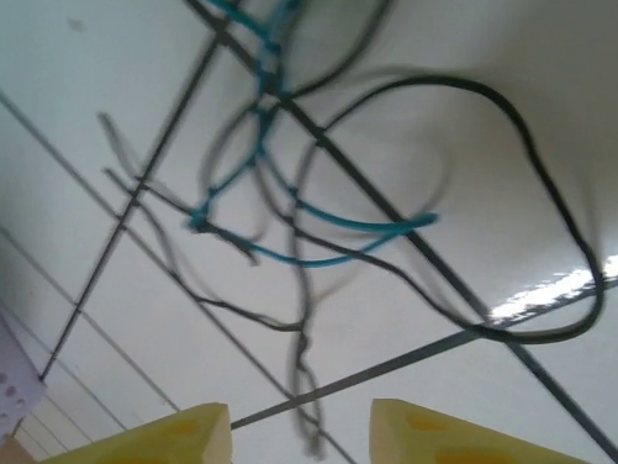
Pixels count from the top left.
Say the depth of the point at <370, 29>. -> about 10.1 centimetres
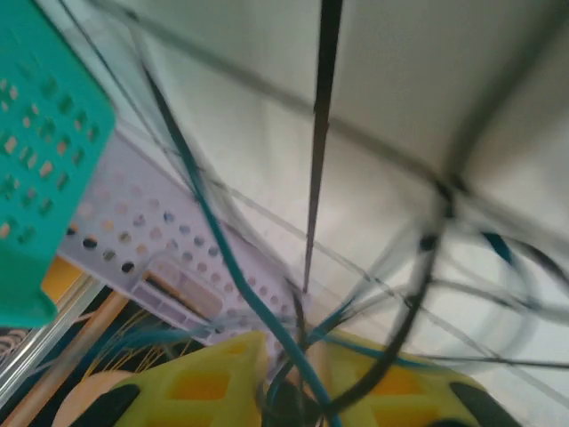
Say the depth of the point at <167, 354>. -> about 71.8 centimetres
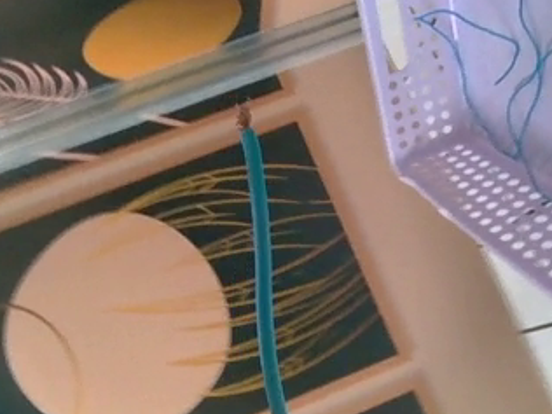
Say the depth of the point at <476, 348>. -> about 78.1 centimetres
